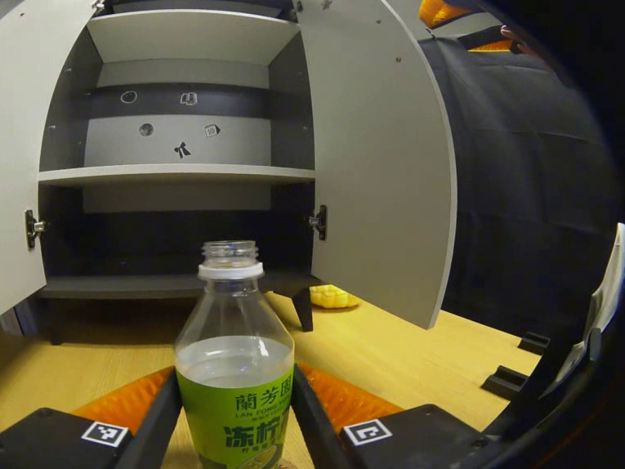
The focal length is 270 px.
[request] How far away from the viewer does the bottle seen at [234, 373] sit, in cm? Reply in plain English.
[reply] The image puts the bottle seen at [234, 373] at a depth of 9 centimetres.
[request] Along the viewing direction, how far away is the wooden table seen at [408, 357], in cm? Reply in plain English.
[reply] The wooden table seen at [408, 357] appears at a camera distance of 39 centimetres.
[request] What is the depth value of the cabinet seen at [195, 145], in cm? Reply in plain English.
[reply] The camera's distance to the cabinet seen at [195, 145] comes out to 58 centimetres.
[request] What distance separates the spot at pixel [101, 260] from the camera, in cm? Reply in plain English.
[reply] The camera's distance to the spot at pixel [101, 260] comes out to 41 centimetres.
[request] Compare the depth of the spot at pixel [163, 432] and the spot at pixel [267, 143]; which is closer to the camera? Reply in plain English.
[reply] When the spot at pixel [163, 432] and the spot at pixel [267, 143] are compared by distance to the camera, the closer is the spot at pixel [163, 432].
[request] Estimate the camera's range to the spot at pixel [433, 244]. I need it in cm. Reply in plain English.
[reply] The estimated depth of the spot at pixel [433, 244] from the camera is 25 centimetres.
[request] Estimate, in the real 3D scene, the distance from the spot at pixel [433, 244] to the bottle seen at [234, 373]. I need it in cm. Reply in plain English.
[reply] The Euclidean distance from the spot at pixel [433, 244] to the bottle seen at [234, 373] measures 23 centimetres.
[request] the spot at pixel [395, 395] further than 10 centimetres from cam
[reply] Yes
